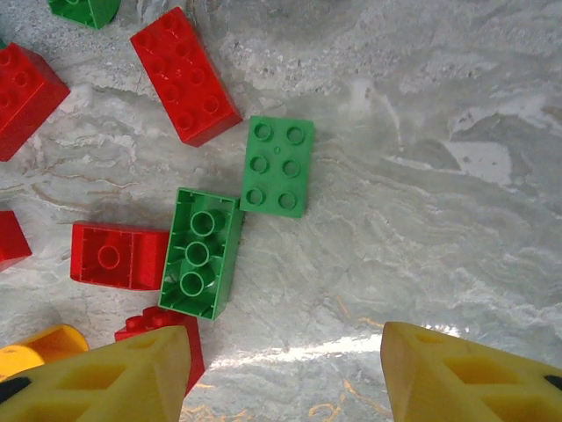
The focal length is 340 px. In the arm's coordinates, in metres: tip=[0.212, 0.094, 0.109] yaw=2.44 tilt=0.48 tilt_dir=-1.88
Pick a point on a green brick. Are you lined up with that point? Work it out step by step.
Green brick: at (207, 219)
Where the gripper would land: (318, 275)
Error right in the picture ~ -0.058 m
Error up in the picture ~ 0.032 m
Picture right, in the arm's axes = (cos(yaw), sin(yaw)) = (cos(2.44), sin(2.44)) = (-0.764, 0.645)
Picture up, in the arm's axes = (-sin(yaw), cos(yaw)) = (-0.645, -0.764)
Move = error right * picture right + error up * picture up = -0.058 * (-0.764, 0.645) + 0.032 * (-0.645, -0.764) = (0.024, -0.062) m
Goal = tip + move = (0.212, 0.094) + (0.024, -0.062) = (0.236, 0.032) m
Distance to move = sqrt(0.024**2 + (-0.062)**2) = 0.066 m
Lined up (within 0.02 m)? 0.066 >= 0.02, so no
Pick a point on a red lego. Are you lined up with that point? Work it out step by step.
Red lego: at (199, 107)
Where the gripper would land: (318, 275)
Error right in the picture ~ -0.057 m
Error up in the picture ~ 0.089 m
Picture right, in the arm's axes = (cos(yaw), sin(yaw)) = (cos(2.44), sin(2.44)) = (-0.764, 0.645)
Picture up, in the arm's axes = (-sin(yaw), cos(yaw)) = (-0.645, -0.764)
Move = error right * picture right + error up * picture up = -0.057 * (-0.764, 0.645) + 0.089 * (-0.645, -0.764) = (-0.014, -0.105) m
Goal = tip + move = (0.212, 0.094) + (-0.014, -0.105) = (0.198, -0.011) m
Distance to move = sqrt((-0.014)**2 + (-0.105)**2) = 0.106 m
Lined up (within 0.02 m)? 0.106 >= 0.02, so no
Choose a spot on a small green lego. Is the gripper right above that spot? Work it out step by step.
Small green lego: at (94, 13)
Where the gripper would land: (318, 275)
Error right in the picture ~ -0.117 m
Error up in the picture ~ 0.145 m
Picture right, in the arm's axes = (cos(yaw), sin(yaw)) = (cos(2.44), sin(2.44)) = (-0.764, 0.645)
Picture up, in the arm's axes = (-sin(yaw), cos(yaw)) = (-0.645, -0.764)
Move = error right * picture right + error up * picture up = -0.117 * (-0.764, 0.645) + 0.145 * (-0.645, -0.764) = (-0.004, -0.186) m
Goal = tip + move = (0.212, 0.094) + (-0.004, -0.186) = (0.208, -0.092) m
Distance to move = sqrt((-0.004)**2 + (-0.186)**2) = 0.186 m
Lined up (within 0.02 m)? 0.186 >= 0.02, so no
